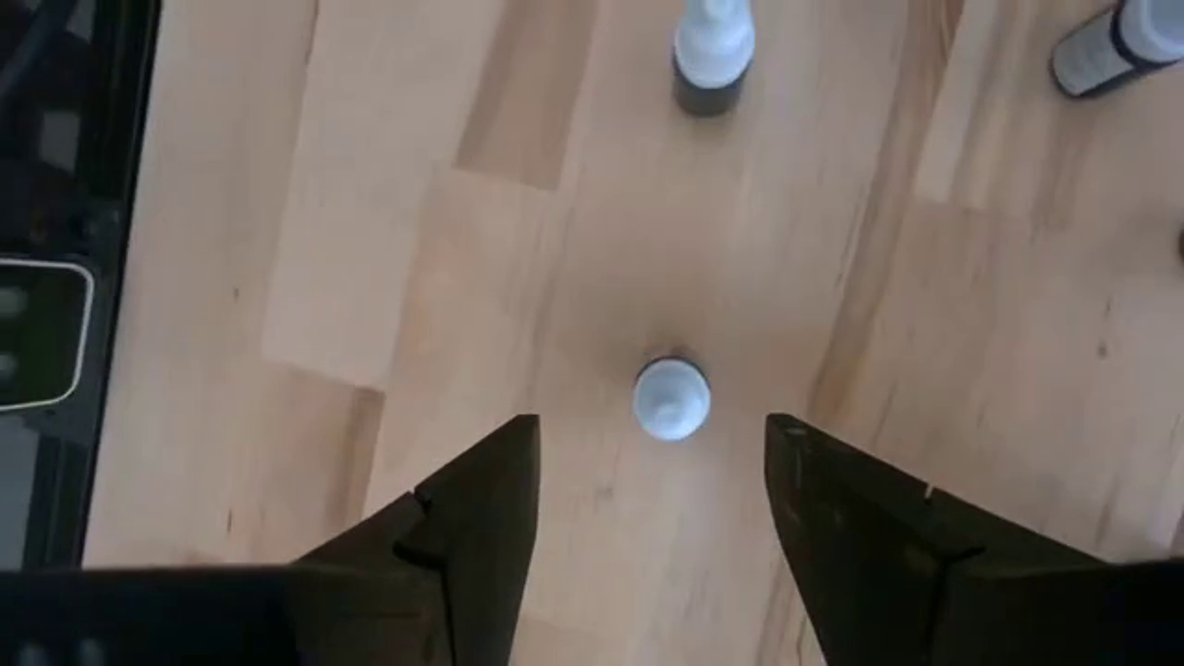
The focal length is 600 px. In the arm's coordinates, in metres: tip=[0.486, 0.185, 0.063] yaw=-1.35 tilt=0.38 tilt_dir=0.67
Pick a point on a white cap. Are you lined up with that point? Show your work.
White cap: at (672, 391)
Where the gripper would land: (667, 417)
Error right in the picture ≈ 0.000 m
Error up in the picture ≈ 0.006 m
Picture right, in the arm's axes = (cos(yaw), sin(yaw)) = (cos(-1.35), sin(-1.35)) = (0.219, -0.976)
Picture up, in the arm's axes = (-sin(yaw), cos(yaw)) = (0.976, 0.219)
Move = error right · picture right + error up · picture up = 0.000 · (0.219, -0.976) + 0.006 · (0.976, 0.219) = (0.006, 0.001) m
Target = tip + move = (0.486, 0.185) + (0.006, 0.001) = (0.492, 0.186) m
Length of the move = √(0.006² + 0.001²) = 0.006 m
Lined up (within 0.02 m)? 0.006 < 0.02, so yes
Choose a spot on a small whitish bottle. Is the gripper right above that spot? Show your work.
Small whitish bottle: at (1123, 45)
Where the gripper would land: (667, 417)
Error right in the picture ≈ 0.097 m
Error up in the picture ≈ 0.083 m
Picture right, in the arm's axes = (cos(yaw), sin(yaw)) = (cos(-1.35), sin(-1.35)) = (0.219, -0.976)
Picture up, in the arm's axes = (-sin(yaw), cos(yaw)) = (0.976, 0.219)
Move = error right · picture right + error up · picture up = 0.097 · (0.219, -0.976) + 0.083 · (0.976, 0.219) = (0.102, -0.076) m
Target = tip + move = (0.486, 0.185) + (0.102, -0.076) = (0.588, 0.109) m
Length of the move = √(0.102² + (-0.076)²) = 0.127 m
Lined up (within 0.02 m)? 0.127 ≥ 0.02, so no
